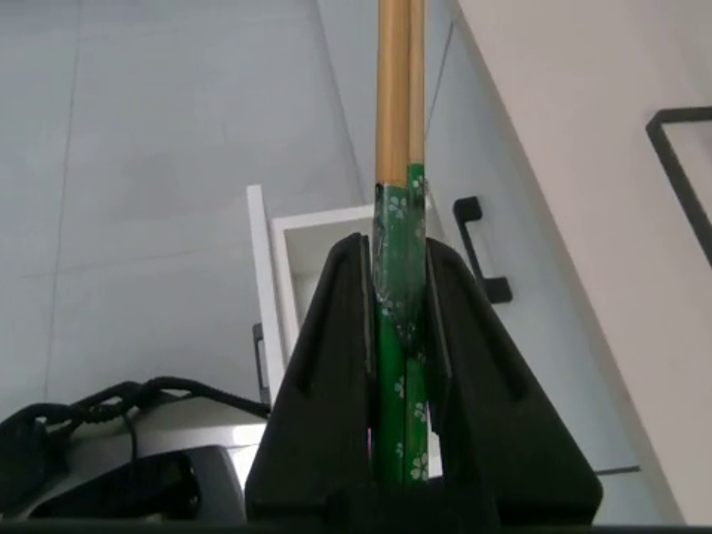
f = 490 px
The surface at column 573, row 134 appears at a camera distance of 33.2 centimeters.
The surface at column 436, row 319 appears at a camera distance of 9.7 centimeters.
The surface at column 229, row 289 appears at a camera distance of 113.6 centimeters.
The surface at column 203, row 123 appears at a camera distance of 133.5 centimeters.
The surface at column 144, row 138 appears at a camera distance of 131.8 centimeters.
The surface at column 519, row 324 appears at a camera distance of 40.0 centimeters.
